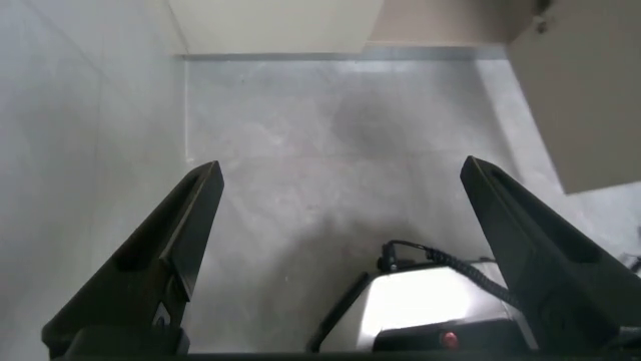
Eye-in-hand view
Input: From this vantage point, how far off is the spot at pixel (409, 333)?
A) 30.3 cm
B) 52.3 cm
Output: B
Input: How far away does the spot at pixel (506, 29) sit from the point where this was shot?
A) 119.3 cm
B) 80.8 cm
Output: B
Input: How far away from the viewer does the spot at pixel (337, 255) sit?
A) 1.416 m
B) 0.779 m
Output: B
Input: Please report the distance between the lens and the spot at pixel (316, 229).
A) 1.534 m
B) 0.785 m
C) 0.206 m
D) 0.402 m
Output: B
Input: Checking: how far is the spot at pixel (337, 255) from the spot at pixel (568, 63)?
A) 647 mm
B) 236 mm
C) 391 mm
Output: A
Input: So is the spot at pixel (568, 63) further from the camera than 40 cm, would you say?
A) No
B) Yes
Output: B
